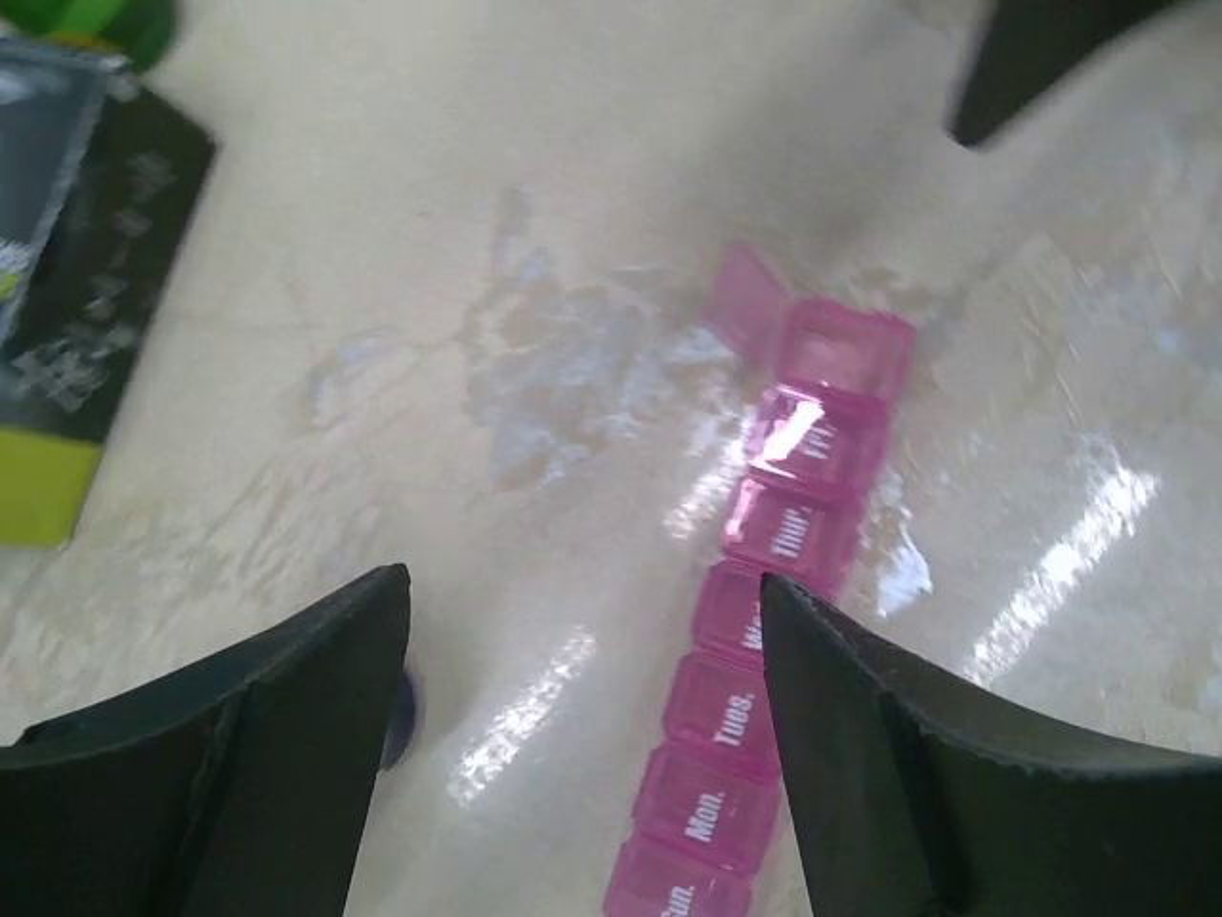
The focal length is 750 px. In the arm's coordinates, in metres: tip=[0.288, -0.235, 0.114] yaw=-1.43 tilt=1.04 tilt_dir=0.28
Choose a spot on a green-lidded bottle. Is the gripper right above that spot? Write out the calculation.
Green-lidded bottle: pixel (111, 33)
Where the gripper would land: (669, 594)
Error right in the picture: about -0.227 m
Error up in the picture: about 0.231 m
Picture right, in the arm's axes = (cos(yaw), sin(yaw)) = (cos(-1.43), sin(-1.43)) = (0.140, -0.990)
Picture up, in the arm's axes = (-sin(yaw), cos(yaw)) = (0.990, 0.140)
Move = error right * picture right + error up * picture up = -0.227 * (0.140, -0.990) + 0.231 * (0.990, 0.140) = (0.197, 0.257) m
New position = tip + move = (0.288, -0.235) + (0.197, 0.257) = (0.485, 0.022) m
Length of the move = sqrt(0.197^2 + 0.257^2) = 0.324 m
Lined up (within 0.02 m)? 0.324 >= 0.02, so no
